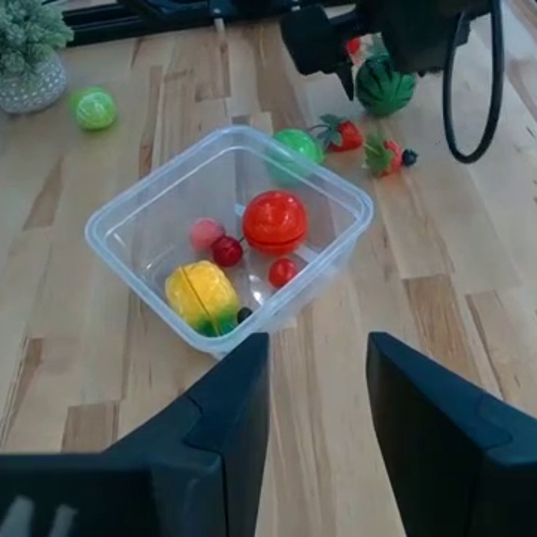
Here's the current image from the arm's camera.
Express the location of the yellow lemon relative to the camera as a 3D vector in cm, with the axes being x right, y down, z forward. Answer: [-5.7, 1.3, 35.8]
